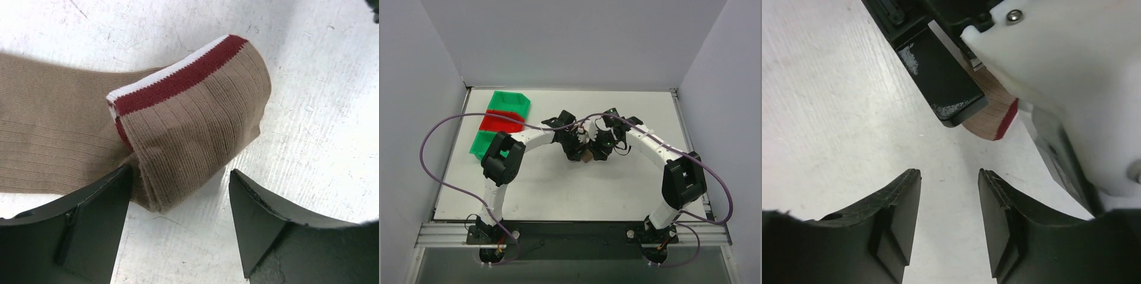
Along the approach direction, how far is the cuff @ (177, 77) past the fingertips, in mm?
9
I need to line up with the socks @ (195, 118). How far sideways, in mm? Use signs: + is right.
8
